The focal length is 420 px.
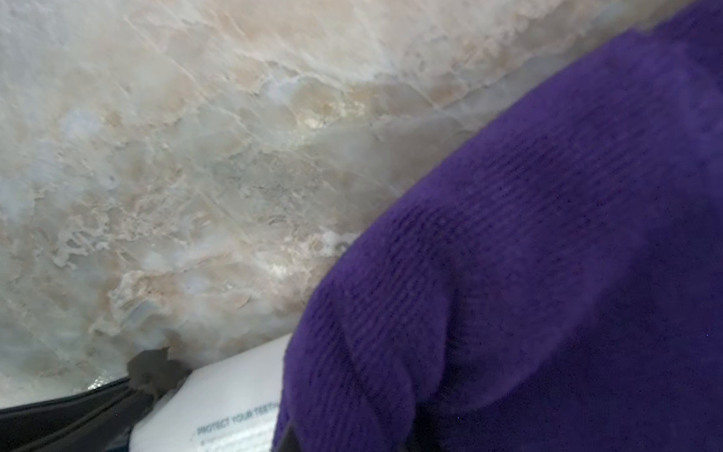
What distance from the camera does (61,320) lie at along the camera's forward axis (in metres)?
0.16

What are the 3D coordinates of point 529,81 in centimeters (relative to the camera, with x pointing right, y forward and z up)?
(3.6, 8.7, 2.9)

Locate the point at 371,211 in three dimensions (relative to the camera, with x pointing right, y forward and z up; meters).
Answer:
(0.003, 0.110, 0.004)

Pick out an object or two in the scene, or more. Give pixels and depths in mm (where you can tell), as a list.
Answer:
- tube (214, 421): 126 mm
- cloth (634, 252)

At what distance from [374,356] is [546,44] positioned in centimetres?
6.7

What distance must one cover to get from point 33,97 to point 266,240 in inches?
2.97

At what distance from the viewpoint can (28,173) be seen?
131mm

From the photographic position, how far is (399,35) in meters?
0.09

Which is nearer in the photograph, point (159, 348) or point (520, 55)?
point (520, 55)

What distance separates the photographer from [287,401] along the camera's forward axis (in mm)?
80

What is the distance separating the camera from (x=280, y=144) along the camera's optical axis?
0.350 feet

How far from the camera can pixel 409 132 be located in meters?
0.10

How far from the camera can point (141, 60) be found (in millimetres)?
105

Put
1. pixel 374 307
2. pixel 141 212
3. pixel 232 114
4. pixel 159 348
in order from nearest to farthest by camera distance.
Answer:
pixel 374 307 → pixel 232 114 → pixel 141 212 → pixel 159 348

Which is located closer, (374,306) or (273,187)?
(374,306)

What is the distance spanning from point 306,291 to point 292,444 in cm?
5.3

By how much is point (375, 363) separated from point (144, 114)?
0.09m

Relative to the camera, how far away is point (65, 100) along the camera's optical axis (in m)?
0.12
